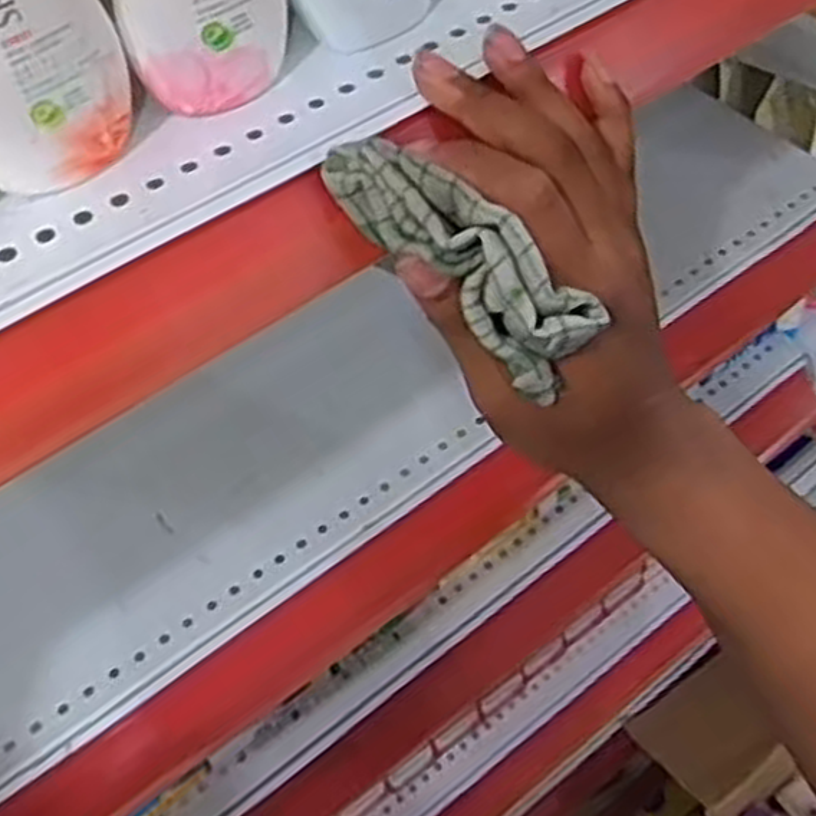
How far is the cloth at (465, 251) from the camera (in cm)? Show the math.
Edges: (328, 152), (561, 387)
Physical size ≈ 10.8 cm
Size in pixels = √((561 − 328)² + (387 − 152)²) = 331 px
Focal length ≈ 1050 px
Distance from the camera = focal length × physical size / size in pixels = 1050 × 10.8 / 331 = 34.3 cm
